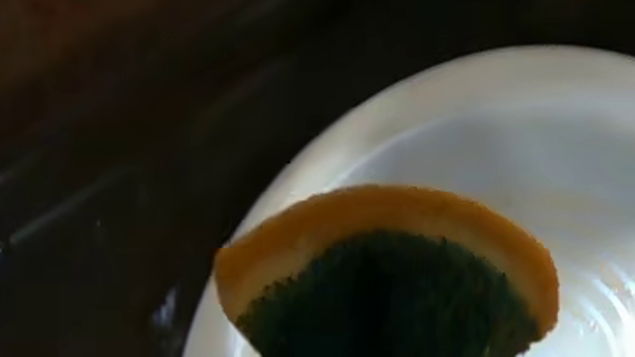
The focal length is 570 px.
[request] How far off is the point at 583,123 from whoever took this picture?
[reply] 157 mm
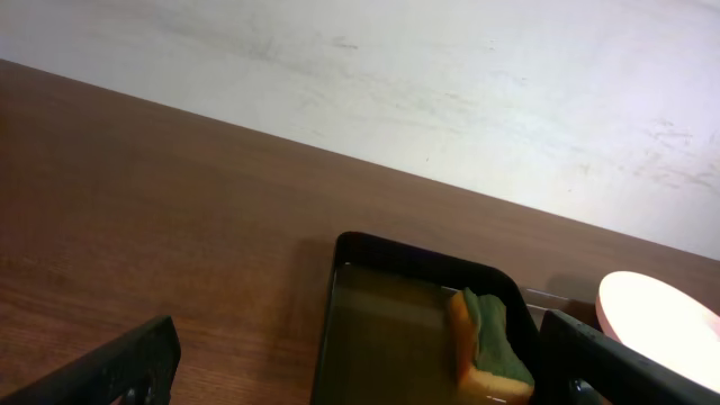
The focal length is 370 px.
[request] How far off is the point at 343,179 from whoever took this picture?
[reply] 551 mm
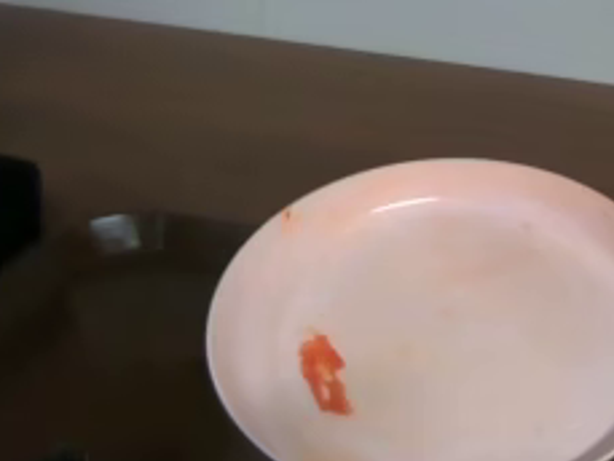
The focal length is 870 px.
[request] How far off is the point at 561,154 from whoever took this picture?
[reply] 509 mm
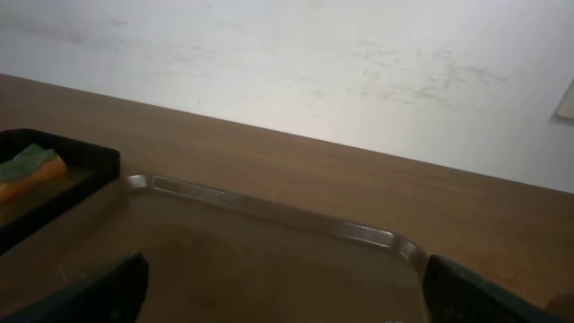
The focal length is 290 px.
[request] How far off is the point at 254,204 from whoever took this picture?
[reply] 389 mm
